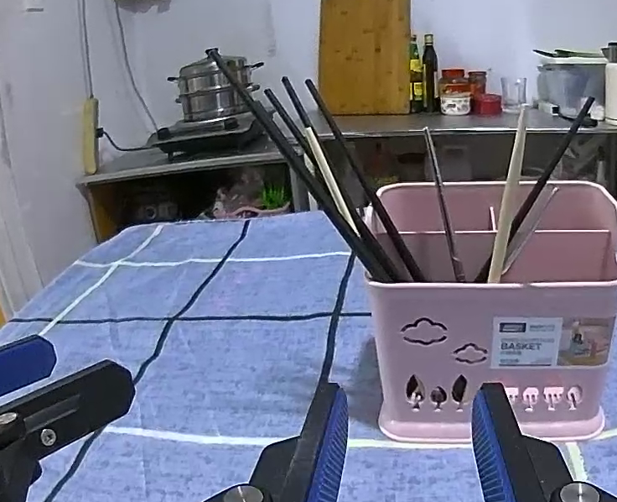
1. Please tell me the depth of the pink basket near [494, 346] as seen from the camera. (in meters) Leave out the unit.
0.269
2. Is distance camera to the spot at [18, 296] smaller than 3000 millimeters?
yes
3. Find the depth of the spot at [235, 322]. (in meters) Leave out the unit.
0.481
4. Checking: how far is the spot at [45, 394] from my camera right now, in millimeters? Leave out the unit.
136
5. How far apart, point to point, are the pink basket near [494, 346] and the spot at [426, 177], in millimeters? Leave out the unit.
1452
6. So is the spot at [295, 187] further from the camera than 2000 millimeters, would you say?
no
